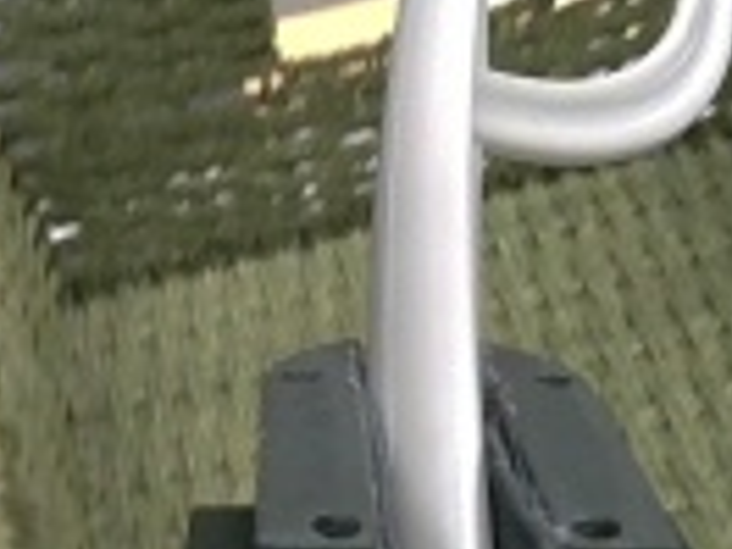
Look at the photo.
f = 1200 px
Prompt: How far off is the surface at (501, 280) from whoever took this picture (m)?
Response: I'd estimate 0.369 m.

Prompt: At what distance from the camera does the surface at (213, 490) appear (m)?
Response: I'd estimate 0.320 m.

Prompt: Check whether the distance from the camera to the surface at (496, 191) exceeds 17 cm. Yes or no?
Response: yes

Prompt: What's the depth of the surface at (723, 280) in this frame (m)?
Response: 0.365 m from the camera.

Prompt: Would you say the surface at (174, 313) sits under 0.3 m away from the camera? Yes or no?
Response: no

